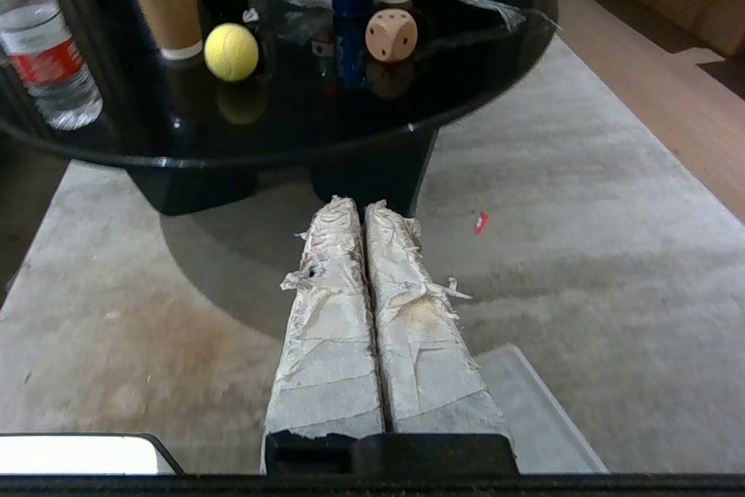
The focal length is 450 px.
**Which side of the die seen at x=392, y=24, left or right from the camera's view, is nearer to the yellow-green tennis ball for a hand to reach in?**
Left

**Which of the yellow-green tennis ball or the die seen at x=392, y=24 could be slid left, as the camera sees it, without getting any closer to the other?**
The yellow-green tennis ball

